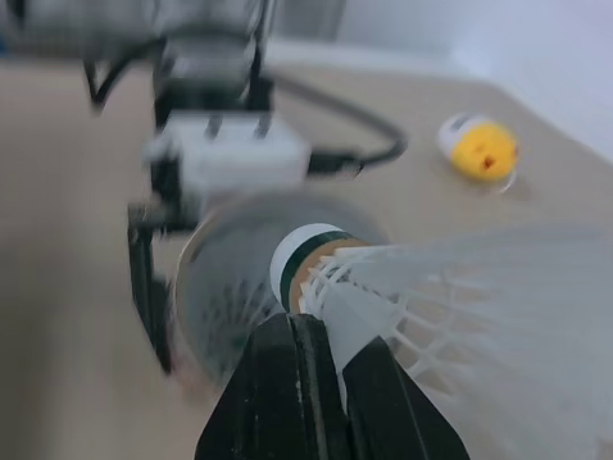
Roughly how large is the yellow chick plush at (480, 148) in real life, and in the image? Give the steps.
Physical size ≈ 9.1 cm
Edge pixels: (441, 128), (515, 166)
Apparent size = √((515 - 441)² + (166 - 128)²) = 83 px
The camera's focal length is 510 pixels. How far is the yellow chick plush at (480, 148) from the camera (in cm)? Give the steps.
Distance from the camera = focal length · physical size / apparent size = 510 · 9.1 / 83 = 55.9 cm
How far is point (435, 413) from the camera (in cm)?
6.5
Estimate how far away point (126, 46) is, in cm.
25.5
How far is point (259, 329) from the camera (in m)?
0.078
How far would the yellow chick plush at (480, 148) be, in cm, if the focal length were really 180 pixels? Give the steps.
Distance from the camera = focal length · physical size / apparent size = 180 · 9.1 / 83 = 19.7 cm
